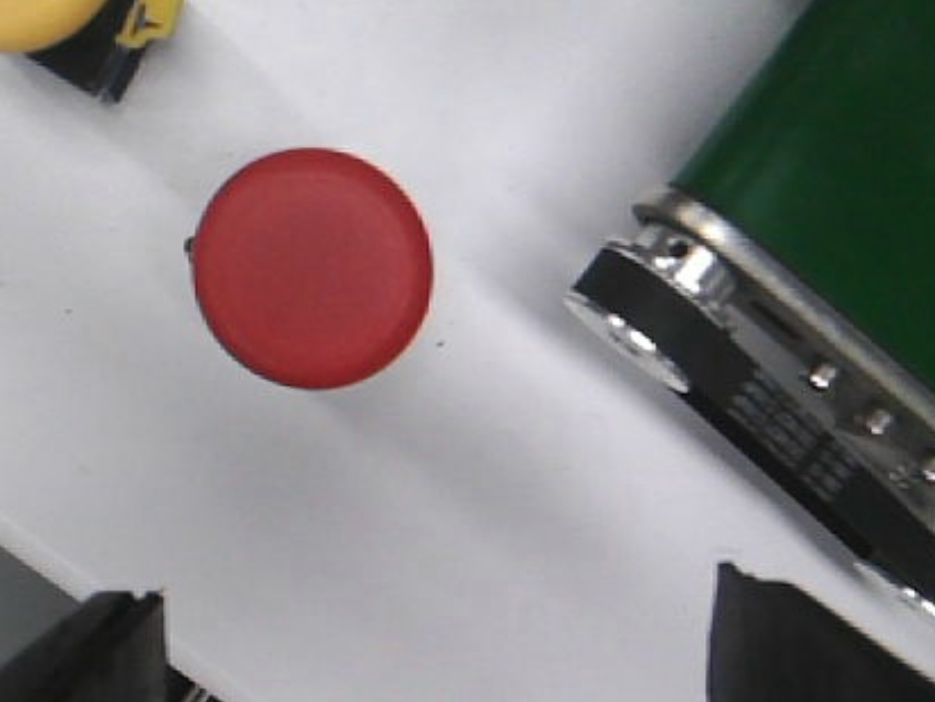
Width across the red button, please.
3.9 cm

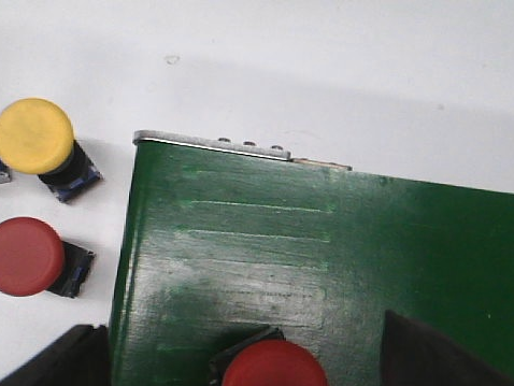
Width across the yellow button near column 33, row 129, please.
3.7 cm

